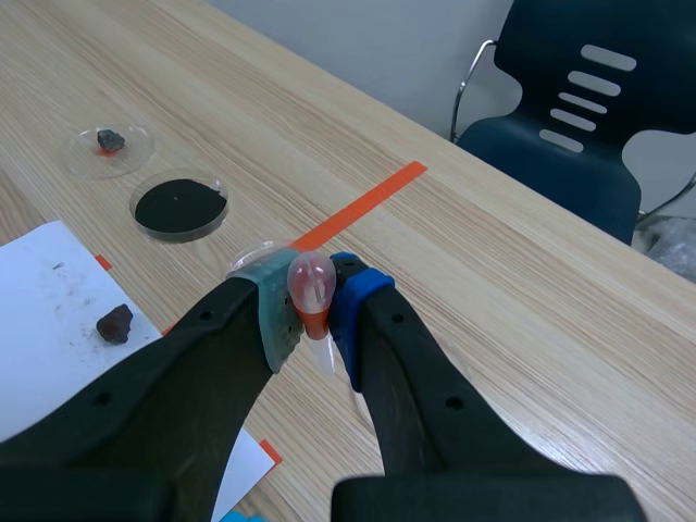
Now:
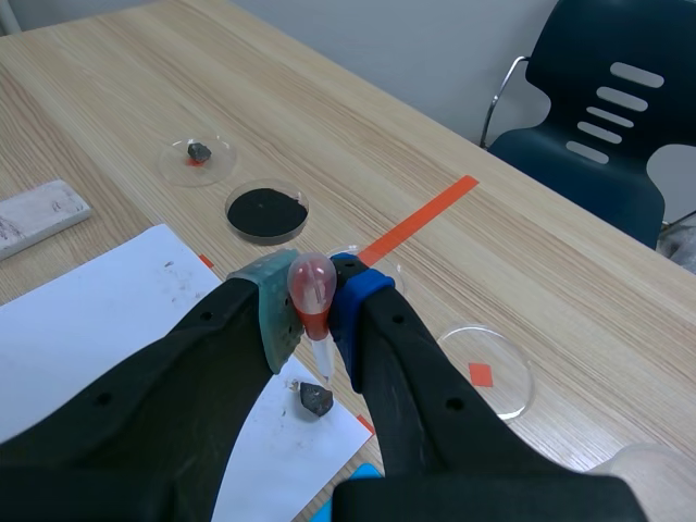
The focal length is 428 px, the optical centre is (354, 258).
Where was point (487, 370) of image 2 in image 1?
hidden
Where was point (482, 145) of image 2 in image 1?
[451, 135]
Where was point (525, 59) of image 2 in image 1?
[493, 43]
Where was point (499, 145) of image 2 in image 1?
[469, 135]
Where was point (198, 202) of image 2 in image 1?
[103, 196]
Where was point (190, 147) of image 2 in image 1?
[99, 134]
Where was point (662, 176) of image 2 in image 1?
[638, 164]
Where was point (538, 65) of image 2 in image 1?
[507, 49]
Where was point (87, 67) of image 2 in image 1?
out of view
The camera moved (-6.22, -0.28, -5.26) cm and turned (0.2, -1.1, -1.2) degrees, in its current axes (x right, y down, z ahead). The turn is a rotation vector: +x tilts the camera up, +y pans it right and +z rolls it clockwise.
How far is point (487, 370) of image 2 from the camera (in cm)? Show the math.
Match in image 1: hidden, so can't triangulate
Depth by eye ≈ 37.5 cm
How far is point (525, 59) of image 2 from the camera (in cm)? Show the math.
Match in image 1: (493, 43)
Lens distortion: small
Corrected for the turn = (493, 43) rotated by (-0.2, 1.1, 1.2) degrees = (506, 47)
Shift in x = 506 - 525 = -19 px
Pixels from centre = 506 - 354 = 152 px
Depth = (focal length · move right - pixels from centre · move ahead) / shift = (428 · (-6.22) - 152 · (-5.26)) / (-19) = (-2662.16 - (-799.52)) / (-19) = -1862.64 / (-19) = 98.0 cm
